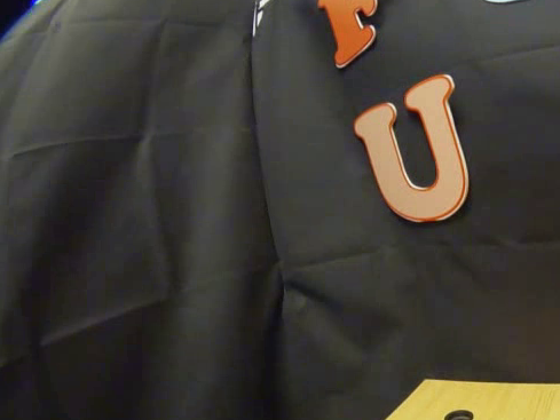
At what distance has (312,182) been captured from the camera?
0.889 m

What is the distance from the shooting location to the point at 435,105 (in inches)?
24.89

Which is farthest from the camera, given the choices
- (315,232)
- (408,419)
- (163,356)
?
(315,232)

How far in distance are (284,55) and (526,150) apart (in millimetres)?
726

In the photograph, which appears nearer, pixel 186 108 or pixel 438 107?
pixel 438 107

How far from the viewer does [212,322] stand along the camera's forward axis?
0.806 metres

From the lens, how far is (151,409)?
25.29 inches

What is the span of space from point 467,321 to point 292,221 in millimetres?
504

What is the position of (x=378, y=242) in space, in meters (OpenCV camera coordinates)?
(0.213, 0.079, 0.773)

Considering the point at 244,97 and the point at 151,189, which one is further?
the point at 244,97

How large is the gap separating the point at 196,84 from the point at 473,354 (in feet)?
3.414

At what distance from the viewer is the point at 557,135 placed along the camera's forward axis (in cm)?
45.9

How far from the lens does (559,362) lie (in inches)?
18.77

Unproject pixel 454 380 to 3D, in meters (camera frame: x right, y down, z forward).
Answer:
(0.367, 0.433, 0.666)

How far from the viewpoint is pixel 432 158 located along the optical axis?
2.119ft

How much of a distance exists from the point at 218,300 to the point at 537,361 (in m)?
0.714

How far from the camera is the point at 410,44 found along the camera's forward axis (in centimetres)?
67.2

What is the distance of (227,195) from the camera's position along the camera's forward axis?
3.064 feet

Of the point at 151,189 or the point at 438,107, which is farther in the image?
the point at 151,189

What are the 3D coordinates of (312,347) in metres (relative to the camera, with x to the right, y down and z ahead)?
(0.066, 0.388, 0.875)

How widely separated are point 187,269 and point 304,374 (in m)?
0.424

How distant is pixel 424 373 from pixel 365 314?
216 mm

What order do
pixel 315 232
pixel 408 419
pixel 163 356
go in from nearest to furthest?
pixel 408 419 < pixel 163 356 < pixel 315 232
